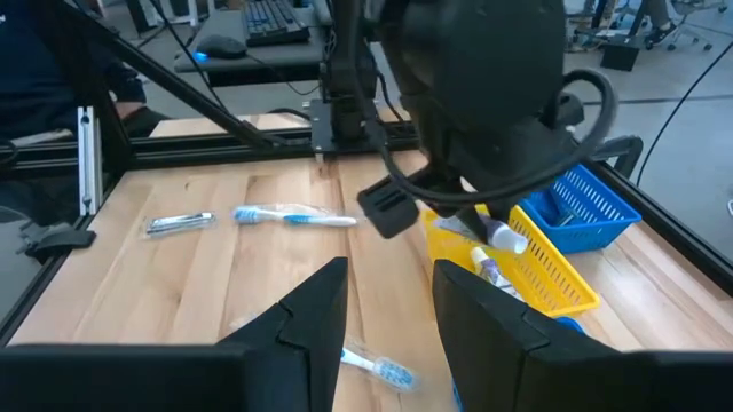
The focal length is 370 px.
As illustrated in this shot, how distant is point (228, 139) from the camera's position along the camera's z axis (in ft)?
2.022

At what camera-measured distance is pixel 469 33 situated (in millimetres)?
158

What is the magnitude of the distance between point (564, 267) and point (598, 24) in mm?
4599

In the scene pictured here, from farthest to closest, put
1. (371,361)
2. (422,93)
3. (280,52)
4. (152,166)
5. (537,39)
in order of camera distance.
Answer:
1. (280,52)
2. (152,166)
3. (371,361)
4. (422,93)
5. (537,39)

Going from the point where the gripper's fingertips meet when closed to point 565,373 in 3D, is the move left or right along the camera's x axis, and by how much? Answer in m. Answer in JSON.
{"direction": "right", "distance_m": 0.016}

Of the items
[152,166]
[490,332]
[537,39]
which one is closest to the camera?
[490,332]

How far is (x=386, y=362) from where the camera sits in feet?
1.043

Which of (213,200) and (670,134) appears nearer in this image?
(213,200)

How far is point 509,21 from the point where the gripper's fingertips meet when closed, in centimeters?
12.3

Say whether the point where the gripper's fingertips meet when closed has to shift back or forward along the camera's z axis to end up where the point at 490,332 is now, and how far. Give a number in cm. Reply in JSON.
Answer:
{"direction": "back", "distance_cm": 4.0}

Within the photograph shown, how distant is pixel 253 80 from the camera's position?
85.5cm

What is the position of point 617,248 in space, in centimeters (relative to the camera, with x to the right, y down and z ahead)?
(30.6, 4.9, 44.2)

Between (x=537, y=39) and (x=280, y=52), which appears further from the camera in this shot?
(x=280, y=52)

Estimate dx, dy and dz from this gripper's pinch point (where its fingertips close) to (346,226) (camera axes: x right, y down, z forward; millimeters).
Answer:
(-32, 4, 367)

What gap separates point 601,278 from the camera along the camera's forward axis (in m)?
0.406

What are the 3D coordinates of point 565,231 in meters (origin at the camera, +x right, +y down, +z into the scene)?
(0.214, 0.025, 0.391)

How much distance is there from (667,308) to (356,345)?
1.044 ft

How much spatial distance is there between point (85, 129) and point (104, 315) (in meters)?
0.289

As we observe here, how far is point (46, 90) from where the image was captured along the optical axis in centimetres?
106.7

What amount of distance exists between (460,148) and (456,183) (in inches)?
1.55

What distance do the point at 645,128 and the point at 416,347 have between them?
302.0 centimetres

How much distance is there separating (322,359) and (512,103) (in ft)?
0.501

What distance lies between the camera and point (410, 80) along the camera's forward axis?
24.0 centimetres

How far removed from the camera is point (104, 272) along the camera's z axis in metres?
0.415

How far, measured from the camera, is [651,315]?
14.50 inches

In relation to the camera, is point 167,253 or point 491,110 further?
point 167,253

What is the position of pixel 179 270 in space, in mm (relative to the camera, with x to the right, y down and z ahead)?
(-207, 70, 417)
